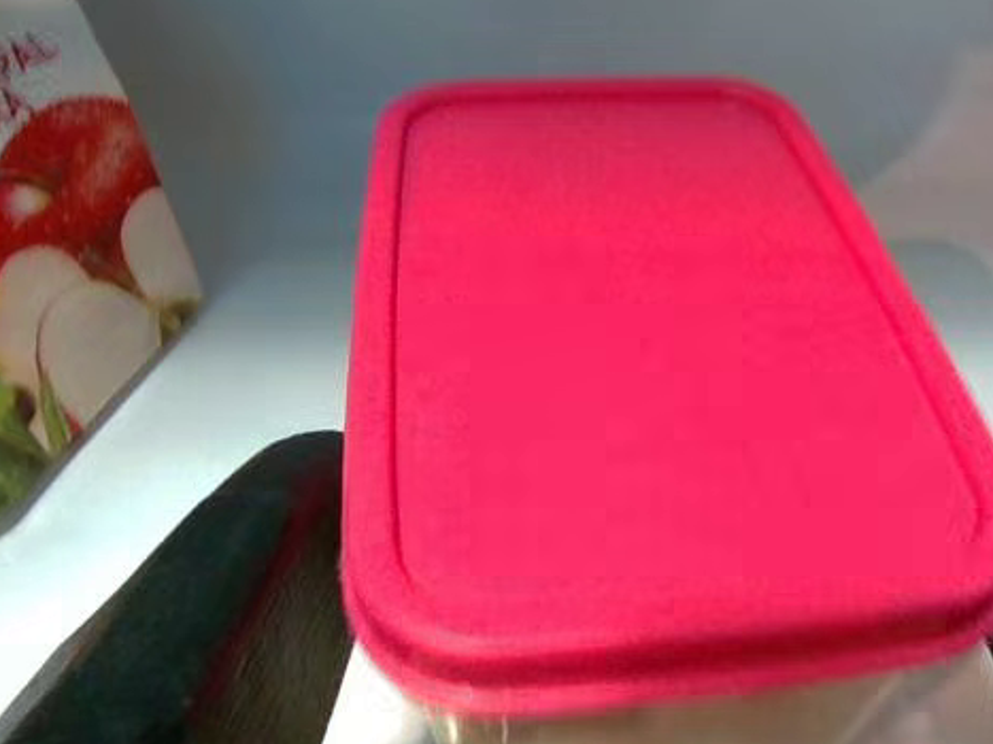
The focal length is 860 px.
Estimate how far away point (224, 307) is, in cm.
18.3
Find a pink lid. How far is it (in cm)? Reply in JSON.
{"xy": [670, 447], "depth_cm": 7.7}
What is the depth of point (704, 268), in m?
0.10
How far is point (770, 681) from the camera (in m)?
0.07
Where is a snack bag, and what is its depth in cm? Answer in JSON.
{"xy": [60, 268], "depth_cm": 14.7}
